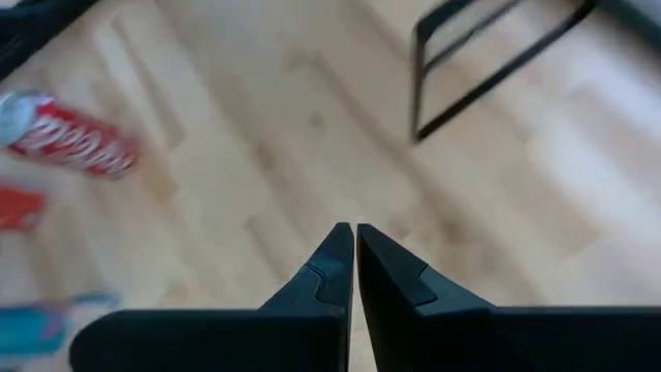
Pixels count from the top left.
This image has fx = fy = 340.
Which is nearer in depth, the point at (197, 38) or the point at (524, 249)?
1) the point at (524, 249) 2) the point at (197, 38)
1
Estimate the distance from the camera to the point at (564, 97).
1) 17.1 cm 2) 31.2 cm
2
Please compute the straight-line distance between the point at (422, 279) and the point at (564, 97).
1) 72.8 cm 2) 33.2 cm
2
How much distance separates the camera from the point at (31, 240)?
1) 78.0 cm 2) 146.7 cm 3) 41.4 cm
3
